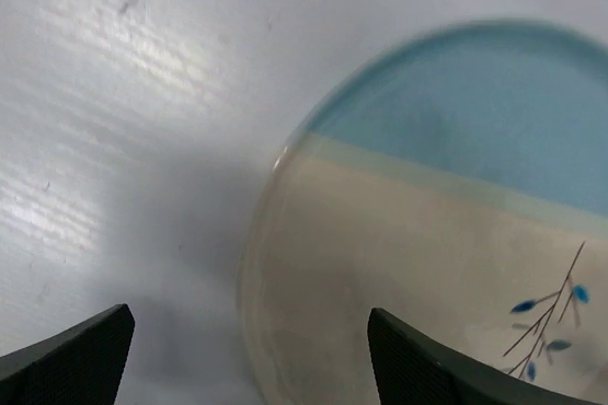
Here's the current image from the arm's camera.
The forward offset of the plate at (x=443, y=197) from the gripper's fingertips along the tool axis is 5.7 cm.
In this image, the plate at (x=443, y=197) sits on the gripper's right.
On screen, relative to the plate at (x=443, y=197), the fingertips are lower.
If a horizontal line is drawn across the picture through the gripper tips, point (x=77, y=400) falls below it.
